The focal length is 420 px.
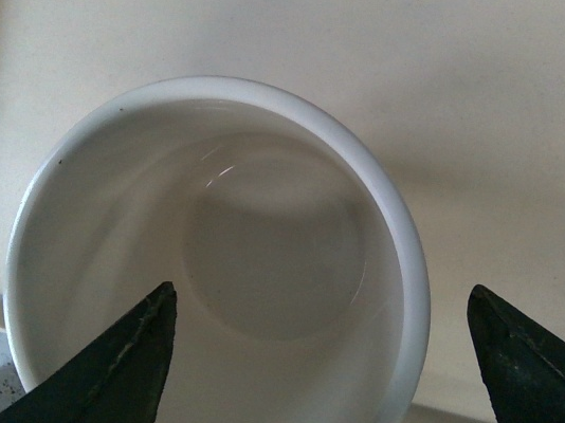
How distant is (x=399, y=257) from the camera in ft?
0.267

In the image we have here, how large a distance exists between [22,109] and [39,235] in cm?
12.7

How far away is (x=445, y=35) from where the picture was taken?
0.162 meters

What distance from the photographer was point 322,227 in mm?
170

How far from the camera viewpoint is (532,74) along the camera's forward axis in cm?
15.7

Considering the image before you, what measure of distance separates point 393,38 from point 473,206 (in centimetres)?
7.4

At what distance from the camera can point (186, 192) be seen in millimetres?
165

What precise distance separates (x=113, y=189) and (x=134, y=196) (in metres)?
0.013

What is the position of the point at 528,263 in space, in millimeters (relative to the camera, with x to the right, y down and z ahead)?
(94, 20, 158)

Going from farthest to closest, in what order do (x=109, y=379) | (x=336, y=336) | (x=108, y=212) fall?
1. (x=336, y=336)
2. (x=108, y=212)
3. (x=109, y=379)

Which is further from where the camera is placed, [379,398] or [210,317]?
[210,317]

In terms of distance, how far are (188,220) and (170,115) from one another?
8.1cm

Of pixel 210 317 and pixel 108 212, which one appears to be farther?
pixel 210 317

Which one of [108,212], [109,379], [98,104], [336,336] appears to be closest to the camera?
[109,379]

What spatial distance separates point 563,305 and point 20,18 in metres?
0.264

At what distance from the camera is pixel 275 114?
8.6cm

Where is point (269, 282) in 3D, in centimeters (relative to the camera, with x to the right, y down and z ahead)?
(-0.5, 2.9, 17.3)

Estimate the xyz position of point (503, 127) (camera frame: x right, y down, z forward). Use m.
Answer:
(0.085, -0.032, 0.159)

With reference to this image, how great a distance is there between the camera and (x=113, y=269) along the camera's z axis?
0.127 meters

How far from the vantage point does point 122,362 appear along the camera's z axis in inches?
2.90

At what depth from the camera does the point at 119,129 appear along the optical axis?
0.315 feet

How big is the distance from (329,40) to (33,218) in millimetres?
127
